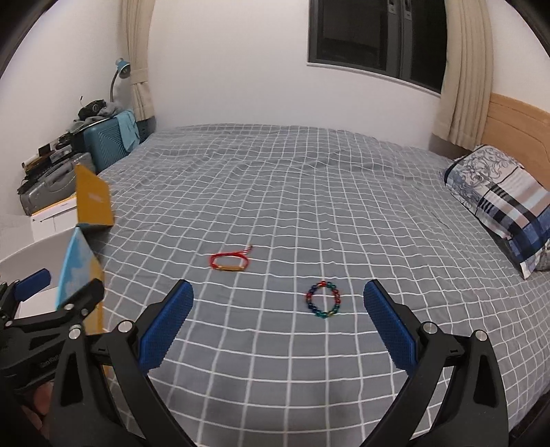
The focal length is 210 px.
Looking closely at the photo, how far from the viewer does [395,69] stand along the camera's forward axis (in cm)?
83.3

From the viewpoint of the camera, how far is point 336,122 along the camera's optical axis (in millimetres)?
1026

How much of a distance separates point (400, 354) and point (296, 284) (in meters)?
0.291

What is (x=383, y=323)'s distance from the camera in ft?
0.268

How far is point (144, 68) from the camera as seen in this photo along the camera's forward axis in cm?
82.8

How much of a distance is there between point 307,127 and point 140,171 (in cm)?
84.0

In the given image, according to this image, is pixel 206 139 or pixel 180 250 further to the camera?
pixel 206 139

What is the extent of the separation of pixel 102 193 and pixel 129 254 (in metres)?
0.194

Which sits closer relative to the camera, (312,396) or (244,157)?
(312,396)

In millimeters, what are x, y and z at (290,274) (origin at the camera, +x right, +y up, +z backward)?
(16, -89, -364)

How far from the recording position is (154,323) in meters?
0.065

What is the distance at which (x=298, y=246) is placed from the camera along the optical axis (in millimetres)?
428

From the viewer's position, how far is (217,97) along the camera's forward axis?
3.298 feet

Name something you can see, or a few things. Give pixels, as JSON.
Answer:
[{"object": "box", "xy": [81, 272]}, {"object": "red cord bracelet", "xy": [229, 262]}, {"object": "dark window", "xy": [371, 38]}, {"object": "patterned pillow", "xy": [505, 203]}]

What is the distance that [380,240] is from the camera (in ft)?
1.501

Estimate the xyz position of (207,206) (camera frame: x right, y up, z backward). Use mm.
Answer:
(-198, 46, -542)

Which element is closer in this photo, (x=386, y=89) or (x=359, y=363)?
(x=359, y=363)

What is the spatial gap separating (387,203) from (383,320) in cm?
61.5
